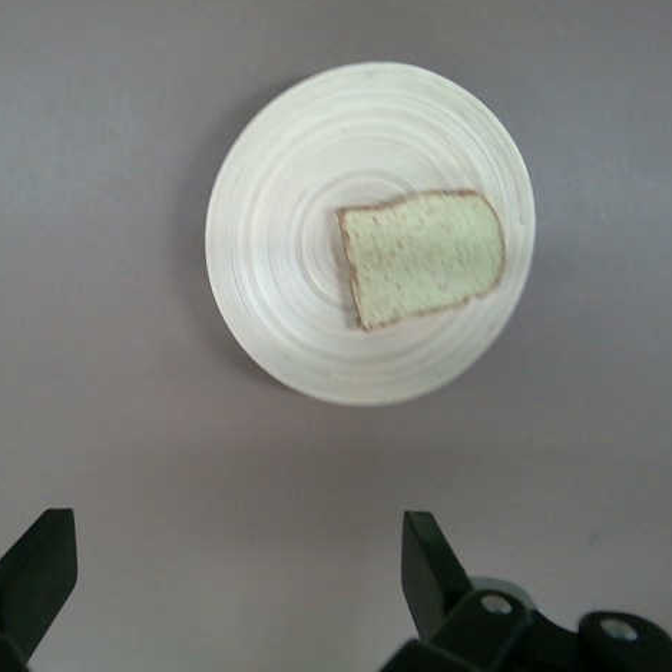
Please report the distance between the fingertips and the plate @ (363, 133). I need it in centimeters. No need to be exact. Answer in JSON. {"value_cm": 42}
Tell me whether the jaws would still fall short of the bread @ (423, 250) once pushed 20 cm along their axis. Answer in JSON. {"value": true}
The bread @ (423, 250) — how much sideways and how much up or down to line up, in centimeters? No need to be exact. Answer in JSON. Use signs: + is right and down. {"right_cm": 15, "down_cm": -11}
